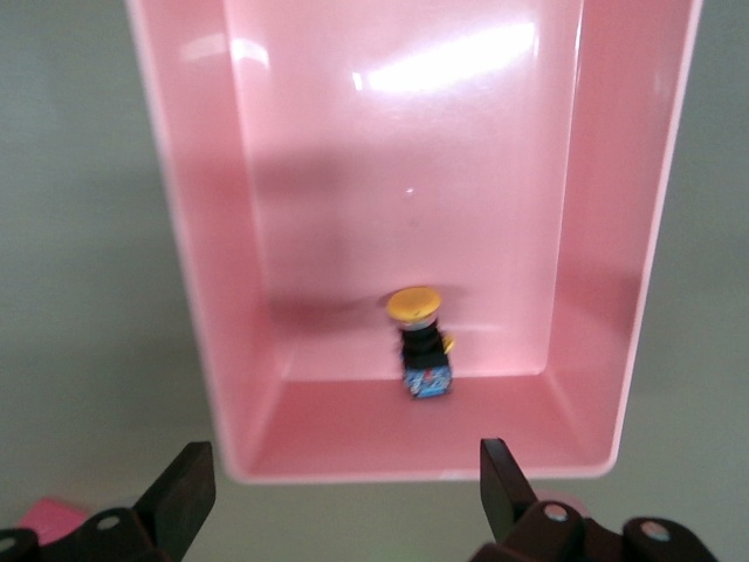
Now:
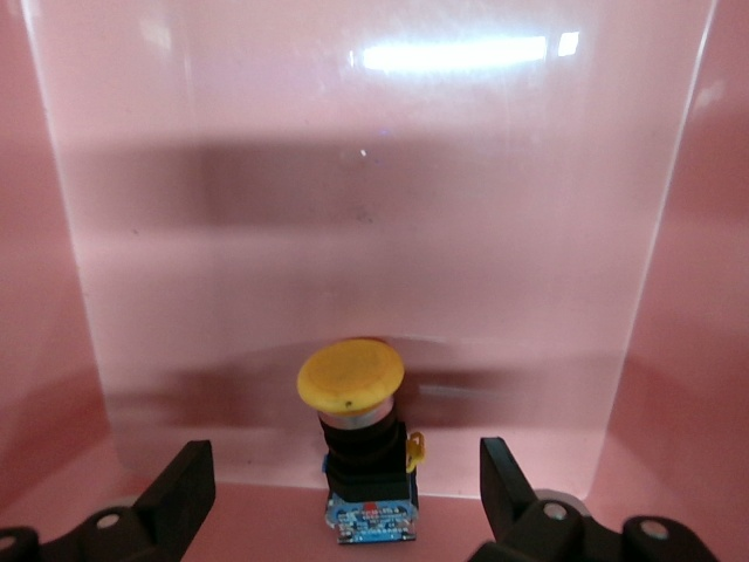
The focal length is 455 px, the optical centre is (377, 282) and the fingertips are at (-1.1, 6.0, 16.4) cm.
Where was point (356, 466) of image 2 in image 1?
[419, 351]
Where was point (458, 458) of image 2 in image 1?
[470, 350]
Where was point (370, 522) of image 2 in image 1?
[427, 384]
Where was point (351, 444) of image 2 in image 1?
[417, 338]
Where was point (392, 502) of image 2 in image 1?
[439, 370]
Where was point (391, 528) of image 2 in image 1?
[438, 387]
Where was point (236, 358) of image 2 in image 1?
[349, 304]
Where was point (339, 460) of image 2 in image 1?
[410, 350]
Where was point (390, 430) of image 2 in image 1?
[434, 331]
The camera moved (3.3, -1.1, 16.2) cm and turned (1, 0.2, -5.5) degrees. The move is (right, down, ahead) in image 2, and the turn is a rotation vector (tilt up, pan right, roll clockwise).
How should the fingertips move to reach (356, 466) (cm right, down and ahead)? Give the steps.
Same point in image 1: (419, 351)
Lens distortion: small
Without the rotation = (419, 351) rotated by (-1, -0.2, 5.5) degrees = (410, 363)
Disparity in y = 363 - 466 = -103 px
Pixels from centre = 363 - 282 = 81 px
Depth = (focal length × move down - pixels from centre × move ahead) / disparity = (455 × (-1.1) - 81 × 16.2) / (-103) = (-500.5 - 1312.2) / (-103) = -1812.7 / (-103) = 17.6 cm
Right of the camera = (x - centre x) × depth / focal length = (356 - 377) × 17.6 / 455 = -0.8 cm
Down from the camera = (y - centre y) × depth / focal length = (466 - 282) × 17.6 / 455 = 7.1 cm
Offset = (right, down, depth) - fingertips = (-0.8, 7.1, 17.6) - (-1.1, 6.0, 16.4) = (0.3, 1.1, 1.2) cm
Between the fingers? maybe
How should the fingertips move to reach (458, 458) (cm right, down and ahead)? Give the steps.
Same point in image 1: (470, 350)
Lens distortion: small
Without the rotation = (470, 350) rotated by (-1, -0.2, 5.5) degrees = (461, 367)
Disparity in y = 367 - 458 = -91 px
Pixels from centre = 367 - 282 = 85 px
Depth = (focal length × move down - pixels from centre × move ahead) / disparity = (455 × (-1.1) - 85 × 16.2) / (-91) = (-500.5 - 1377) / (-91) = -1877.5 / (-91) = 20.6 cm
Right of the camera = (x - centre x) × depth / focal length = (458 - 377) × 20.6 / 455 = 3.7 cm
Down from the camera = (y - centre y) × depth / focal length = (458 - 282) × 20.6 / 455 = 8.0 cm
Offset = (right, down, depth) - fingertips = (3.7, 8.0, 20.6) - (-1.1, 6.0, 16.4) = (4.8, 2.0, 4.2) cm
Between the fingers? no
